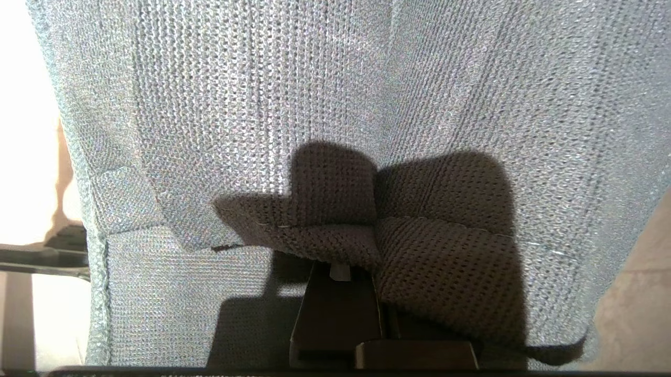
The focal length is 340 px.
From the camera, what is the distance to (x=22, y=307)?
0.30m

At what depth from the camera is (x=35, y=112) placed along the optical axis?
0.53 meters

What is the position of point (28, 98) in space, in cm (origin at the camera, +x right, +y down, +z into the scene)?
(-48.3, -14.4, 52.4)

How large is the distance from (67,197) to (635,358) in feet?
3.27

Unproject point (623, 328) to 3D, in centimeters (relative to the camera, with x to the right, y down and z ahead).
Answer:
(50.2, 24.3, 58.3)

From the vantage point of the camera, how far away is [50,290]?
30.2 centimetres

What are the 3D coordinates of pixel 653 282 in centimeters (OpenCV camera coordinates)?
(55.7, 16.3, 58.5)

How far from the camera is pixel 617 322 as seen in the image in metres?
0.58

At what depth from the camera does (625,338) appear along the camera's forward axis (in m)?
0.58

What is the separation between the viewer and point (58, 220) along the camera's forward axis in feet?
1.75

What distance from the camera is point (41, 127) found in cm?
52.8

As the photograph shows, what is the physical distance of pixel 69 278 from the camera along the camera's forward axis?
11.81 inches

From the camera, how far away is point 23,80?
1.711ft
